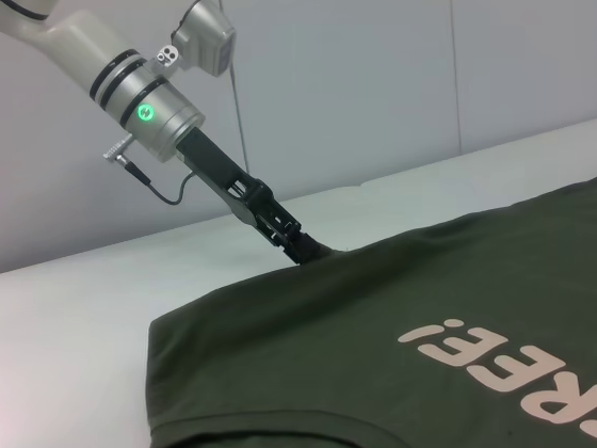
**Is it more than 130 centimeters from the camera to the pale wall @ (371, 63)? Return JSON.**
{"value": false}

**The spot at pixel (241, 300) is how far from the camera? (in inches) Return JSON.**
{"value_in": 20.8}

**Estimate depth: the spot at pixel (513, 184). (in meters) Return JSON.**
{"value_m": 0.842}

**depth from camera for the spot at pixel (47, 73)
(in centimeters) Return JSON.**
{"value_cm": 78.7}

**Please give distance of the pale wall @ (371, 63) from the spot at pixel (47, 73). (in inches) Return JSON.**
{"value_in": 18.3}

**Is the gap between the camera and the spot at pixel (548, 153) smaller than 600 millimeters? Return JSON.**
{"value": false}

